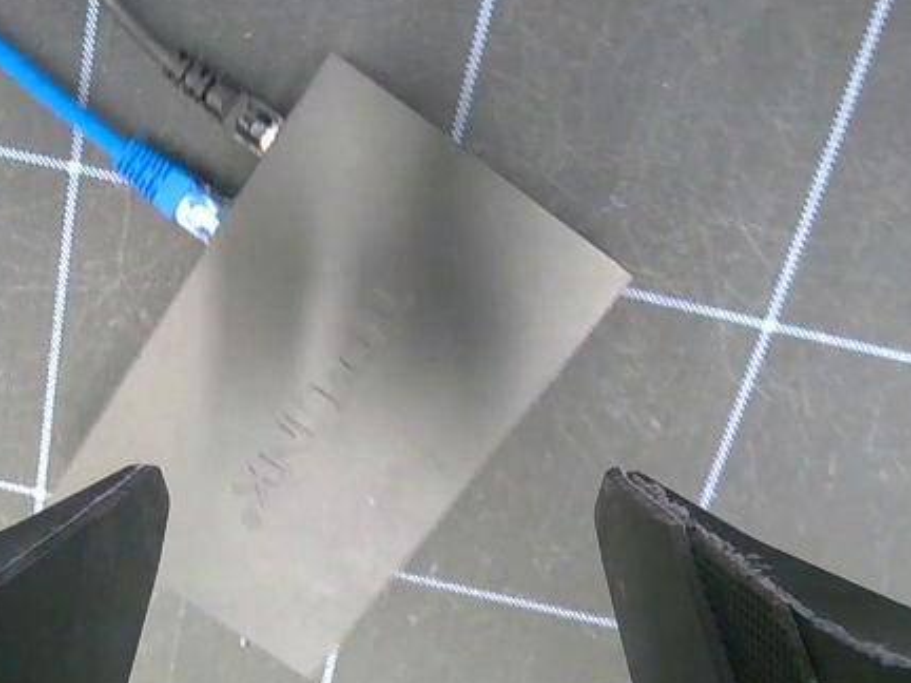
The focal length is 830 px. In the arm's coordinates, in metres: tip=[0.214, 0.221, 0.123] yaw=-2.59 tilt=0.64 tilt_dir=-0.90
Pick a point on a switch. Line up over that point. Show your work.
Switch: at (351, 414)
Where the gripper would land: (409, 379)
Gap right in the picture ≈ -0.017 m
Gap up in the picture ≈ -0.010 m
Picture right, in the arm's axes = (cos(yaw), sin(yaw)) = (cos(-2.59), sin(-2.59)) = (-0.852, -0.524)
Picture up, in the arm's axes = (-sin(yaw), cos(yaw)) = (0.524, -0.852)
Move = gap right * picture right + gap up * picture up = -0.017 * (-0.852, -0.524) + (-0.010) * (0.524, -0.852) = (0.009, 0.017) m
New position = tip + move = (0.214, 0.221) + (0.009, 0.017) = (0.223, 0.238) m
Length of the move = sqrt(0.009^2 + 0.017^2) = 0.019 m
Already lined up (within 0.02 m)? 0.019 < 0.02, so yes
